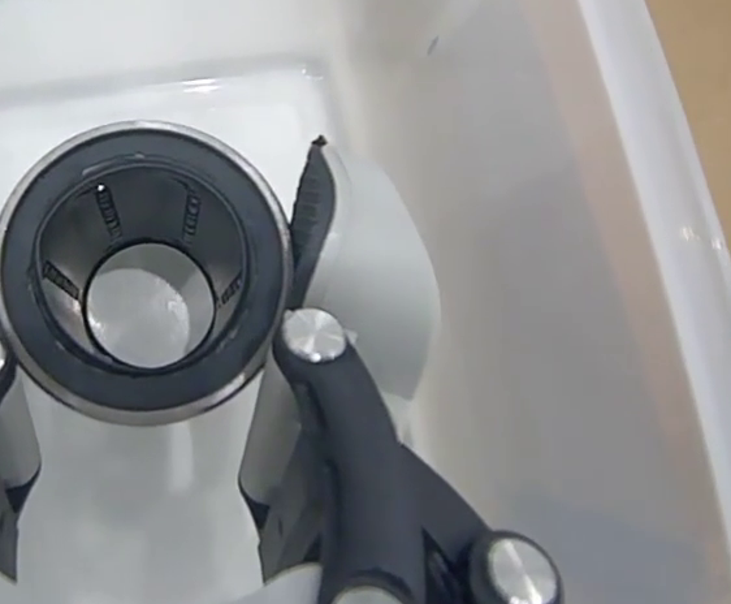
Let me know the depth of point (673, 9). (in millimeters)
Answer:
The depth is 218 millimeters.
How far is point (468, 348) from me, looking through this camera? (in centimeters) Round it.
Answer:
Depth: 15 centimeters.
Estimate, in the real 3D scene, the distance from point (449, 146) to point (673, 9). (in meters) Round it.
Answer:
Close to 0.13 meters.
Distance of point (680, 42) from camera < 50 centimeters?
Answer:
Yes
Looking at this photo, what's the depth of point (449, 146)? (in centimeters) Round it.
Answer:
It's about 14 centimeters away.
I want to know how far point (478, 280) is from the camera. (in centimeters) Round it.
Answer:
14 centimeters, roughly.
